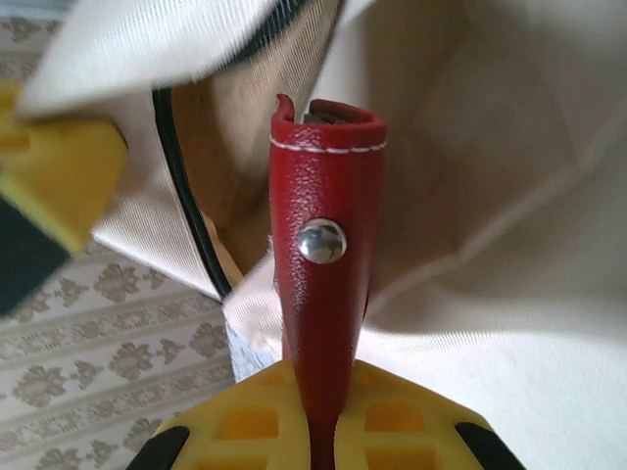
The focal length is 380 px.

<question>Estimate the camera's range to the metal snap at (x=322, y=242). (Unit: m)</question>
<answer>The metal snap at (x=322, y=242) sits about 0.054 m away.</answer>
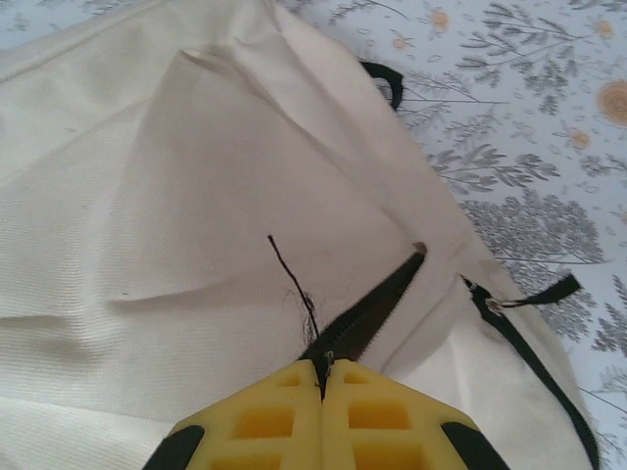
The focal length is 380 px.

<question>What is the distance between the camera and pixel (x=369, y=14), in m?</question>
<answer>Maybe 0.297 m.</answer>
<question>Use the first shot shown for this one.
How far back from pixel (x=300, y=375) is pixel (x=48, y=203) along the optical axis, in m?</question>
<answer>0.040 m farther.</answer>
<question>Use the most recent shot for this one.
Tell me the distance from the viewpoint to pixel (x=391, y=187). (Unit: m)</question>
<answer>It's 0.212 m away.</answer>
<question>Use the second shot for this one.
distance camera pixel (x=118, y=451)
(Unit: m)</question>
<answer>Depth: 0.169 m.</answer>
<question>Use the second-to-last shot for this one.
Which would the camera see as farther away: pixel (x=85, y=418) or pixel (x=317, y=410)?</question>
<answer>Pixel (x=85, y=418), it's more distant.</answer>
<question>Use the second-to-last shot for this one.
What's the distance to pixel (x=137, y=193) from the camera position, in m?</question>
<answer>0.136 m from the camera.</answer>
